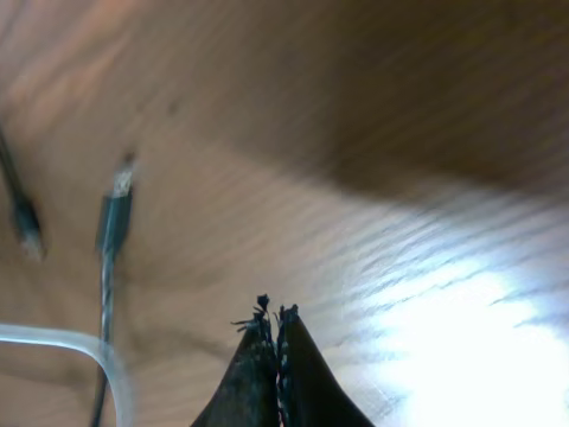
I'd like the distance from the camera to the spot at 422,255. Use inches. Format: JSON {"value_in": 5.4}
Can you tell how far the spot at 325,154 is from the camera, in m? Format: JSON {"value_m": 0.141}
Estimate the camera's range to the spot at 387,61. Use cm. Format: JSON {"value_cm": 12.6}
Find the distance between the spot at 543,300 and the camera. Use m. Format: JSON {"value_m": 0.126}
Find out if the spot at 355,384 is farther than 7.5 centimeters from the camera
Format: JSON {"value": true}
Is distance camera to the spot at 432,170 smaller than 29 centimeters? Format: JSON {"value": true}
